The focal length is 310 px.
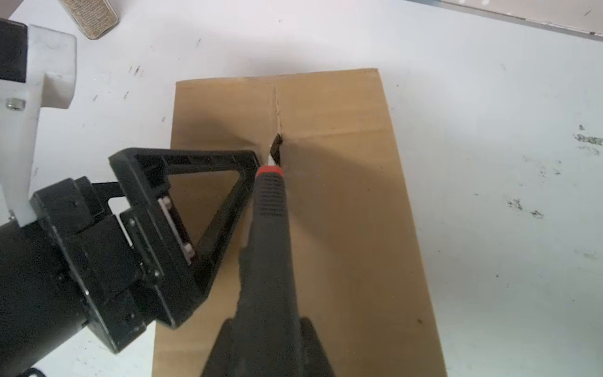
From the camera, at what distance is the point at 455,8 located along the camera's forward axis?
1.519ft

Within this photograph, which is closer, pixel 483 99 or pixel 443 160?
pixel 443 160

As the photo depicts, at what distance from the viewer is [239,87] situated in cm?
20.4

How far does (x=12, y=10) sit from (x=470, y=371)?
77.4cm

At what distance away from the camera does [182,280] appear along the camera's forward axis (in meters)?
0.13

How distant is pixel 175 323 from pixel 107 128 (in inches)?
12.47

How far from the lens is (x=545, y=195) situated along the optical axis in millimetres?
358

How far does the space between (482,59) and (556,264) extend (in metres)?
0.23

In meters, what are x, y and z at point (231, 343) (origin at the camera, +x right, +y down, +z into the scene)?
(-0.015, 0.031, 0.069)

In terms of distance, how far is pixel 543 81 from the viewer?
0.40 m

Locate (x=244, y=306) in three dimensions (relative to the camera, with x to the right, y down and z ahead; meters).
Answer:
(-0.013, 0.025, 0.073)

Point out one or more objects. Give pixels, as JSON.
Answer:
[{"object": "red collar", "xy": [270, 169]}]

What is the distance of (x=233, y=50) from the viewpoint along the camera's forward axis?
398 millimetres

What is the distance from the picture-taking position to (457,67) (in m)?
0.40

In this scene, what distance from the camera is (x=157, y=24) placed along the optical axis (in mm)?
406

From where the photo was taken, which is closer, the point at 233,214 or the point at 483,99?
the point at 233,214

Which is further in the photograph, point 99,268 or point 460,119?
point 460,119

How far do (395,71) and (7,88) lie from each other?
1.256ft
